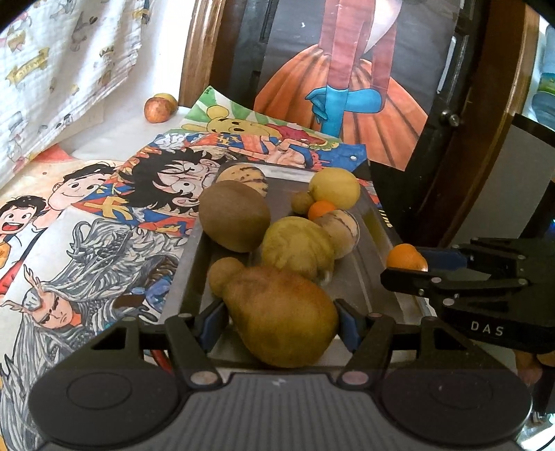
| the spot at 389,196 distance from viewpoint | 95 centimetres |
| nearest pick (the spot at 495,206, the spot at 292,69) | the spot at 495,206 |
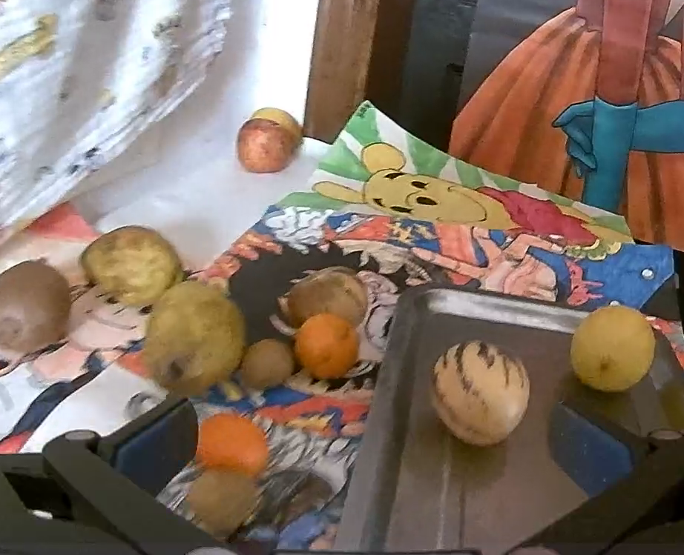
| the spot at 428,438 distance from viewpoint | 28 centimetres |
| nearest pick (the spot at 583,260, the spot at 74,400) | the spot at 74,400 |
